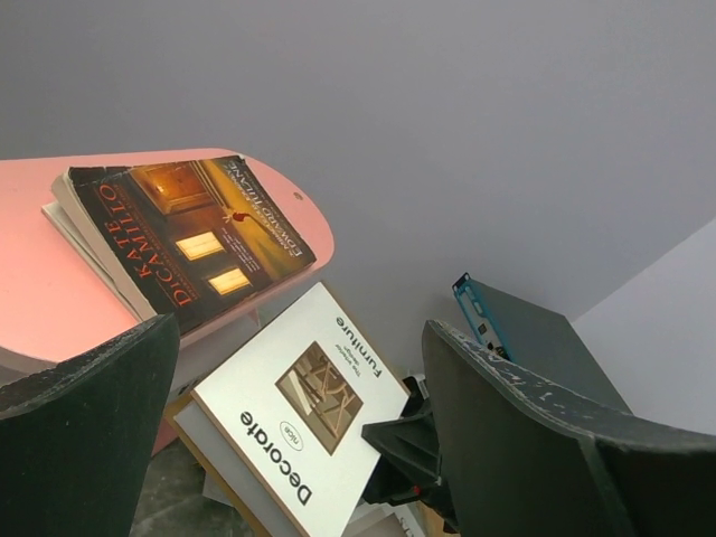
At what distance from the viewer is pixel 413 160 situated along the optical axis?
2.597 feet

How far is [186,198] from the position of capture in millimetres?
372

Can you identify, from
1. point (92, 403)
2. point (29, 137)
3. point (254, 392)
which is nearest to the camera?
point (92, 403)

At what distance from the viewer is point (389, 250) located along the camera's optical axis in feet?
2.969

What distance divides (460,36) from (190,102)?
390 millimetres

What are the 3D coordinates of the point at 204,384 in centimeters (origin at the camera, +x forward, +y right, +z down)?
(33.4, -10.9, 8.2)

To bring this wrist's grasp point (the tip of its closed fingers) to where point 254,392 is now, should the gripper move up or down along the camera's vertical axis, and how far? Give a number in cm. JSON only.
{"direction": "down", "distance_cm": 7.6}

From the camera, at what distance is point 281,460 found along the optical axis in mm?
351

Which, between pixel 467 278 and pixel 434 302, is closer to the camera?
pixel 467 278

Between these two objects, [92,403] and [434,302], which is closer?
[92,403]

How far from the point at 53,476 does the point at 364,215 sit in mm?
784

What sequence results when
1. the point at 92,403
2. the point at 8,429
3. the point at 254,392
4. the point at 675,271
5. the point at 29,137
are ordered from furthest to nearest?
the point at 675,271, the point at 29,137, the point at 254,392, the point at 92,403, the point at 8,429

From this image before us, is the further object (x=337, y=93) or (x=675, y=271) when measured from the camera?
(x=675, y=271)

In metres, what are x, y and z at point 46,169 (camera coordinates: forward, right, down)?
(0.330, -0.225, -0.072)

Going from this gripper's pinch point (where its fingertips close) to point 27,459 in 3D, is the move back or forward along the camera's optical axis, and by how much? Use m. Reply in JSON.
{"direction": "back", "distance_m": 0.079}

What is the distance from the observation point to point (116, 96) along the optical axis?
2.154 ft

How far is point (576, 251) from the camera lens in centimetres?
96.9

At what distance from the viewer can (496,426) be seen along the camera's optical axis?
3.60 inches

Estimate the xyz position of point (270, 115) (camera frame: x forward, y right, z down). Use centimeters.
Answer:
(70.9, -13.1, -22.7)

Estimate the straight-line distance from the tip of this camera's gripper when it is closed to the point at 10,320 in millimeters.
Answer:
191

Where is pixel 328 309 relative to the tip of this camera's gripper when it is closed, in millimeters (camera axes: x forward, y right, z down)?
(340, -12, 23)

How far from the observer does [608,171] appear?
0.858m

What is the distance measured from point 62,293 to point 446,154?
64.3 cm

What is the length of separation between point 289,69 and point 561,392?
2.181 feet

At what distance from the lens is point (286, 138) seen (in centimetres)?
73.5

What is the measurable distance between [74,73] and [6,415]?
2.343 ft

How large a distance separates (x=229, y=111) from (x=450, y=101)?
328 millimetres
